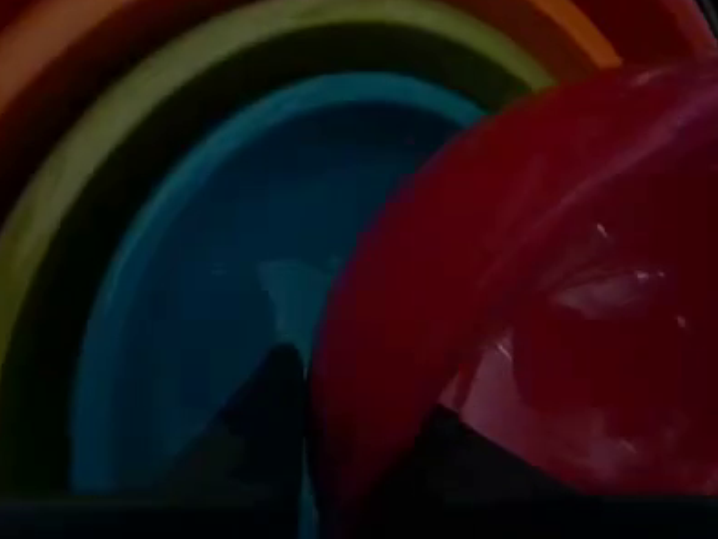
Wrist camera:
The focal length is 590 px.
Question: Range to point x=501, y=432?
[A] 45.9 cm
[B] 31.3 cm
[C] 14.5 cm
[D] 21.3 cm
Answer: [C] 14.5 cm

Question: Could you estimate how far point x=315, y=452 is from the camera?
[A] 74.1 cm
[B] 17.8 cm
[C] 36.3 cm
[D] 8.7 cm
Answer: [D] 8.7 cm

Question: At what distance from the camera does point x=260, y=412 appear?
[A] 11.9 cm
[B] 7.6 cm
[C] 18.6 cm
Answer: [B] 7.6 cm

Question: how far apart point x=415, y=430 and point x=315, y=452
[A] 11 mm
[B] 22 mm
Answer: [B] 22 mm

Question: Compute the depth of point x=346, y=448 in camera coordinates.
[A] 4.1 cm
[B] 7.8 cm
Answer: [B] 7.8 cm

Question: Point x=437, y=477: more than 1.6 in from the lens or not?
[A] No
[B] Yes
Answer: [B] Yes

